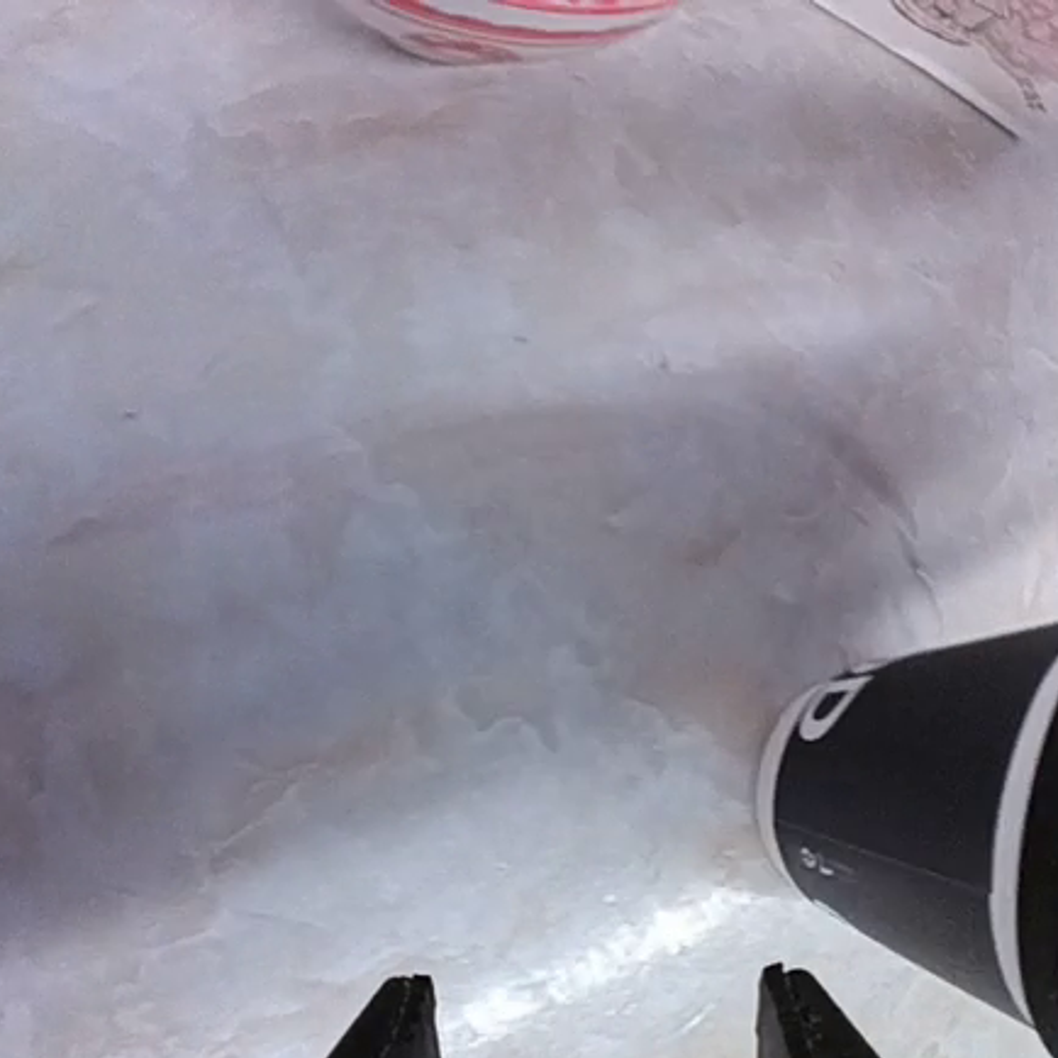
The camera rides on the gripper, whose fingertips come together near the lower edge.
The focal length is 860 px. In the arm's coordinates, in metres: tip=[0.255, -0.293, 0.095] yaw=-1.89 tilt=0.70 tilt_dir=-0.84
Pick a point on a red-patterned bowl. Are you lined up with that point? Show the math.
Red-patterned bowl: pixel (442, 30)
Spot straight below the gripper: (437, 881)
Error right in the image: about -0.013 m
Error up in the image: about 0.174 m
Image right, in the arm's axes = (cos(yaw), sin(yaw)) = (cos(-1.89), sin(-1.89)) = (-0.314, -0.949)
Image up, in the arm's axes = (-sin(yaw), cos(yaw)) = (0.949, -0.314)
Move = error right * image right + error up * image up = -0.013 * (-0.314, -0.949) + 0.174 * (0.949, -0.314) = (0.169, -0.042) m
Goal = tip + move = (0.255, -0.293) + (0.169, -0.042) = (0.424, -0.335) m
Length of the move = sqrt(0.169^2 + (-0.042)^2) = 0.174 m
Lined up (within 0.02 m)? 0.174 >= 0.02, so no
